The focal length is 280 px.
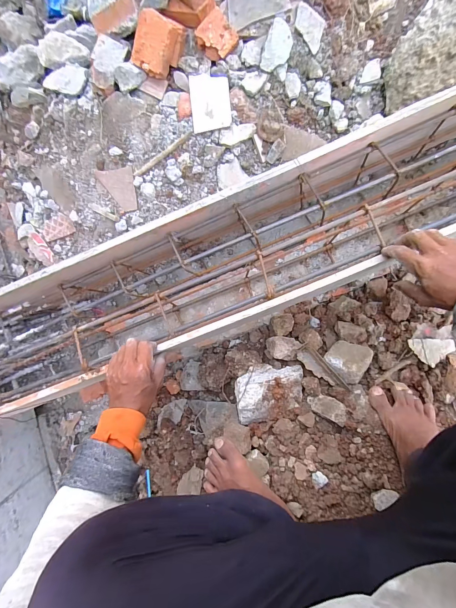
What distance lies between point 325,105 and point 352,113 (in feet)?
0.252

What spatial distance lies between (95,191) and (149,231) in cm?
35.1

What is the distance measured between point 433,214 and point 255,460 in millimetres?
659

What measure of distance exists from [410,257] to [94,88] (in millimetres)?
859

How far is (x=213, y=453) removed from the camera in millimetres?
552

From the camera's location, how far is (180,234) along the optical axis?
612 mm

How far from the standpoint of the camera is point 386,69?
2.109ft

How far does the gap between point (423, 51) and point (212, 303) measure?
691 millimetres

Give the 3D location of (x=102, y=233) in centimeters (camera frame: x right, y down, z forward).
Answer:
(-36.9, -20.8, 82.4)

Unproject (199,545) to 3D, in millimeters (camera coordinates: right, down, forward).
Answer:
(-28, 238, 277)

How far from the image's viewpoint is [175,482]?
0.638 meters

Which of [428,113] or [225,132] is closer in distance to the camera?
[428,113]

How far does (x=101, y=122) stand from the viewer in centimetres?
74.3

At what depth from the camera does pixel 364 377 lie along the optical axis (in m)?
0.591

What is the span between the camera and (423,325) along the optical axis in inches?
22.11

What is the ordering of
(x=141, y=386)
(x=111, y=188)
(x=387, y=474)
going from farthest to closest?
(x=111, y=188), (x=387, y=474), (x=141, y=386)

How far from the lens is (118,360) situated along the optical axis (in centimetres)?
44.1

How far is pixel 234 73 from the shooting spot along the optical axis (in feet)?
2.220

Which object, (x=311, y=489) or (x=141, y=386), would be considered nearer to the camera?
(x=141, y=386)

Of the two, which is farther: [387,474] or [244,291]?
[244,291]

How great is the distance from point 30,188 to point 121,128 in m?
0.380

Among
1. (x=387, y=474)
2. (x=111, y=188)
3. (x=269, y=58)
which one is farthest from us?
(x=111, y=188)

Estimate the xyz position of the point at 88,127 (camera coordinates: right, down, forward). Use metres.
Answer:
(-0.375, -0.474, 0.754)
